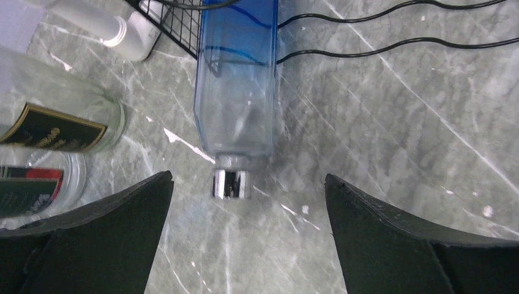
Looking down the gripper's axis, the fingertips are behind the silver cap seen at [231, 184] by 23 millimeters.
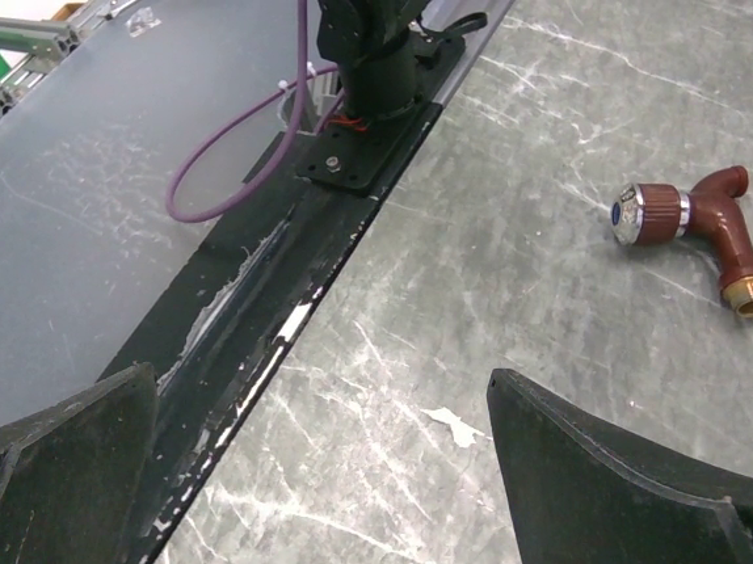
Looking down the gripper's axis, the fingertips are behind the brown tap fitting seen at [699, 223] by 178 millimeters.
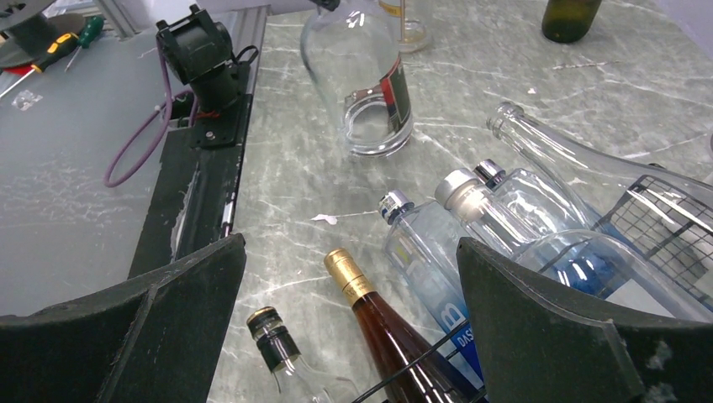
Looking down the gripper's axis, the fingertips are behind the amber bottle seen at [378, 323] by 45 millimeters.
